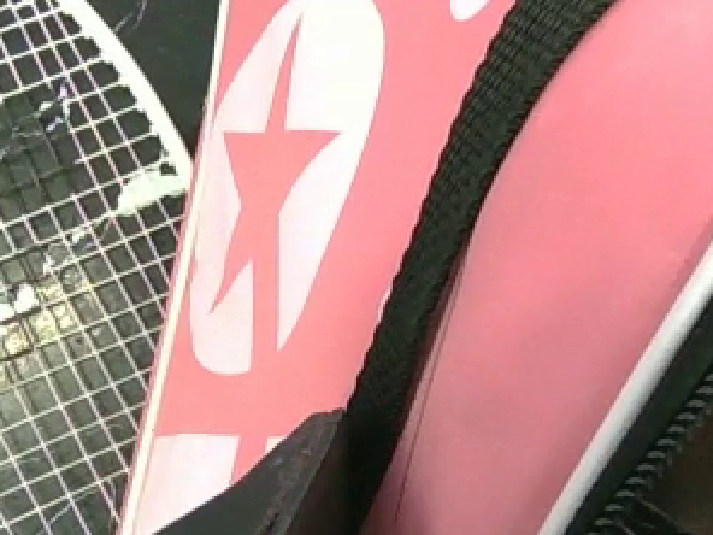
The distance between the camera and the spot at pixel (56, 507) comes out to 0.29 m.
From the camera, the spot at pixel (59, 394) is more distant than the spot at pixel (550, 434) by 0.19 m.
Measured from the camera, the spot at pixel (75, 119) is 0.31 m away.
